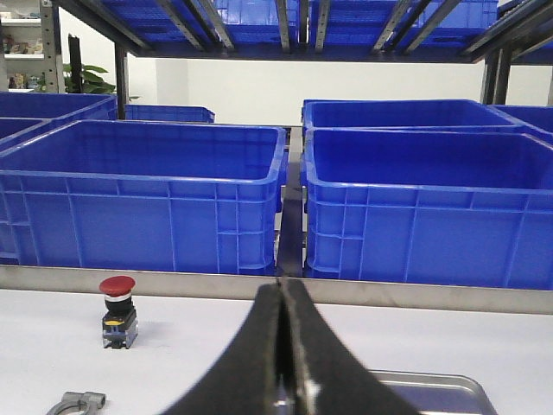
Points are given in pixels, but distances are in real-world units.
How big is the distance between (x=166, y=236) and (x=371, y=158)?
438mm

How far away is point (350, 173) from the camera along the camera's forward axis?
2.802 feet

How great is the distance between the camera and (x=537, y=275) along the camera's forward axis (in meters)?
0.58

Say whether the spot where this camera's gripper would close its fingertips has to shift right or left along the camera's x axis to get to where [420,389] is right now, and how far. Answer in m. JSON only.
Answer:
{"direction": "right", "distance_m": 0.144}

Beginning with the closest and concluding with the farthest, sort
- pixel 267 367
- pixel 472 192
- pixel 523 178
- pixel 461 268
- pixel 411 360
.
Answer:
1. pixel 267 367
2. pixel 411 360
3. pixel 472 192
4. pixel 461 268
5. pixel 523 178

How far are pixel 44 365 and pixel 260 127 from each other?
538 mm

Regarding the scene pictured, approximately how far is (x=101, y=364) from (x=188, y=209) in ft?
0.70

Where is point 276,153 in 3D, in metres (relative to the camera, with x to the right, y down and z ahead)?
(0.005, -0.070, 0.672)

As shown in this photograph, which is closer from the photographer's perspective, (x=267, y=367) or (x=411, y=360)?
(x=267, y=367)

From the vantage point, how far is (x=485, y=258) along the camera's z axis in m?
0.57

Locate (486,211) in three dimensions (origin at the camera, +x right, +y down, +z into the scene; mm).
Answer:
(271, 18, 546)

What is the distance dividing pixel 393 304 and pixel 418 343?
0.09 metres

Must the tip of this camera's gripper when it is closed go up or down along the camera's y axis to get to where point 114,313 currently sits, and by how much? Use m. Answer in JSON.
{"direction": "down", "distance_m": 0.098}

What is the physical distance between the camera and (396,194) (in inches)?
21.55

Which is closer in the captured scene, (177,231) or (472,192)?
(472,192)

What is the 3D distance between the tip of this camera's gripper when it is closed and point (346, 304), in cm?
50.8

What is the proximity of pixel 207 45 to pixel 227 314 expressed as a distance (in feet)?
5.17

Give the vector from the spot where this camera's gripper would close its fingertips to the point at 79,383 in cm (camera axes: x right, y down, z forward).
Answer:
(-19.9, 15.5, 31.7)

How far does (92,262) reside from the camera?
2.060ft

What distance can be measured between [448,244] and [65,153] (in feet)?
2.24

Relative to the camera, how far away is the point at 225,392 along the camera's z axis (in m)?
0.07

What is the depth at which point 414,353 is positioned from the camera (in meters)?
0.49

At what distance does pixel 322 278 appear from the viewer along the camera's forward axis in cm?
60.1

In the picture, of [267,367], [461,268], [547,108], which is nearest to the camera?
[267,367]

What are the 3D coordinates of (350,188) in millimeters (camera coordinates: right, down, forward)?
(98, -11, 547)

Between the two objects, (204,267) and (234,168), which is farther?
(234,168)

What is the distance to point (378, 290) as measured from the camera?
0.59 m
